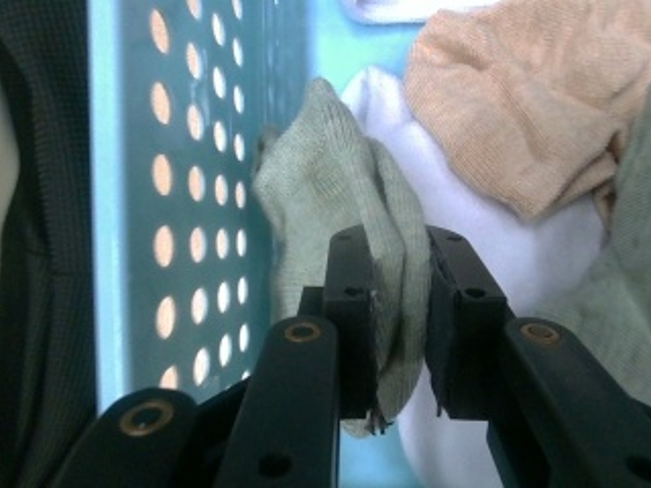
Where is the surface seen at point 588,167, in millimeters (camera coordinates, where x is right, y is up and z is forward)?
(77, 22, 124)

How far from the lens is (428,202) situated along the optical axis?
134mm

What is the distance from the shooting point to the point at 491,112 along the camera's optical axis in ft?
0.431

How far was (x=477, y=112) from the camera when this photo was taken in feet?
0.428

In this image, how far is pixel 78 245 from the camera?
0.187 meters

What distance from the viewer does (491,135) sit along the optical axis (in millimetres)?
126

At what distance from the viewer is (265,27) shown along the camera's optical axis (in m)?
0.156

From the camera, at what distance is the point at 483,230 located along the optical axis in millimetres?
130

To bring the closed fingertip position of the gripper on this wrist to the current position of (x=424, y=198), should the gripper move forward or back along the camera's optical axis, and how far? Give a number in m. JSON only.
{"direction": "forward", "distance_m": 0.022}

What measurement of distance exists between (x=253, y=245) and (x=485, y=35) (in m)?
0.101

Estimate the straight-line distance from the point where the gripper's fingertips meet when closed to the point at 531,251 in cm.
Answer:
5.0

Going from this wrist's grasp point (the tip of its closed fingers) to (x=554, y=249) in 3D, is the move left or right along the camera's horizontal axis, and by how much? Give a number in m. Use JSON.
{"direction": "right", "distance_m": 0.054}

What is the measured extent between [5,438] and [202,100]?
189 mm

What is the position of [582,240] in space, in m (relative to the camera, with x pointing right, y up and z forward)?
(0.079, 0.001, 0.131)

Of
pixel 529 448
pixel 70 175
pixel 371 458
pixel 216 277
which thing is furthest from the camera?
pixel 70 175

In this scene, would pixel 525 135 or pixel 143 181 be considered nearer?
pixel 143 181

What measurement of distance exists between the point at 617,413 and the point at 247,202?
0.117 meters

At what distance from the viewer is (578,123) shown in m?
0.128

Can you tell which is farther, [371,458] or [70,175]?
[70,175]

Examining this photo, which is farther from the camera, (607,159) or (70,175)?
(70,175)

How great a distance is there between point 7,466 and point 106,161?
20.1cm

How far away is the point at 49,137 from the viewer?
0.602 ft

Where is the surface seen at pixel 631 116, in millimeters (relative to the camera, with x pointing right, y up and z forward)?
(94, 39, 129)

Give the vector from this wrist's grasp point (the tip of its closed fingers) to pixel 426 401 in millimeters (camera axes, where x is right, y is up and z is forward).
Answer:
(14, -40, 16)

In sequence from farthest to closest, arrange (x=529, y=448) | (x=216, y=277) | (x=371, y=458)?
(x=371, y=458) → (x=216, y=277) → (x=529, y=448)

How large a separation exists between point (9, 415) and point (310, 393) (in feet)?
0.687
